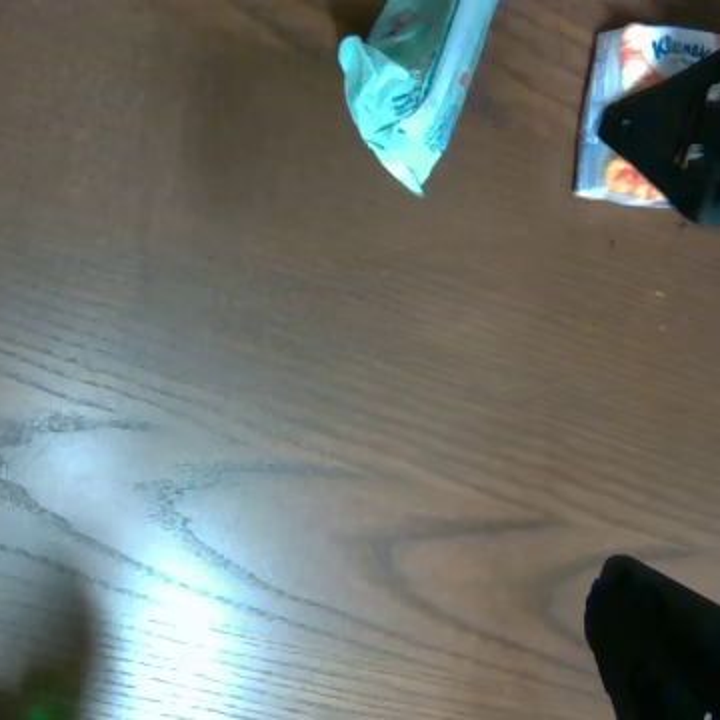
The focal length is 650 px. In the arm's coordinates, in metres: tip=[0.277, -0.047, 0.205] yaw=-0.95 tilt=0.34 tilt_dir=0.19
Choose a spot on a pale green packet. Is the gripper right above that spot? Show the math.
Pale green packet: pixel (413, 67)
Spot straight below the gripper: (209, 366)
Gap right in the image ≈ 0.082 m
Gap up in the image ≈ 0.130 m
Image right, in the arm's axes = (cos(yaw), sin(yaw)) = (cos(-0.95), sin(-0.95)) = (0.582, -0.813)
Image up, in the arm's axes = (-sin(yaw), cos(yaw)) = (0.813, 0.582)
Move = gap right × image right + gap up × image up = 0.082 × (0.582, -0.813) + 0.130 × (0.813, 0.582) = (0.153, 0.009) m
Goal = tip + move = (0.277, -0.047) + (0.153, 0.009) = (0.430, -0.038) m
Length of the move = √(0.153² + 0.009²) = 0.153 m
Lined up (within 0.02 m)? 0.153 ≥ 0.02, so no
